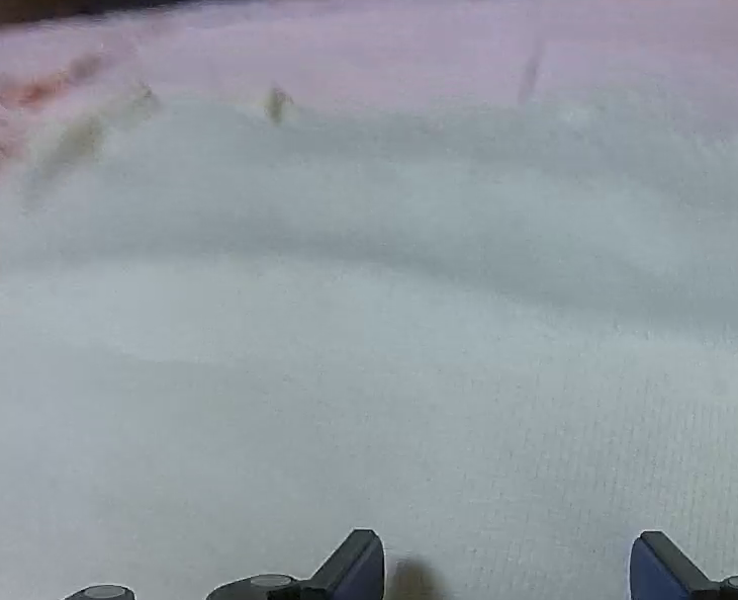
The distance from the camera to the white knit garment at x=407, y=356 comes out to 225 millimeters.
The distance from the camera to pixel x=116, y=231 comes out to 311 millimeters.
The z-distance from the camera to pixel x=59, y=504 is 204 millimeters.
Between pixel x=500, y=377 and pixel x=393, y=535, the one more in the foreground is pixel x=393, y=535.
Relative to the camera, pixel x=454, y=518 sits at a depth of 180 millimeters.
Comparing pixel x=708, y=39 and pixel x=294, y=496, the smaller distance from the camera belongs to pixel x=294, y=496.
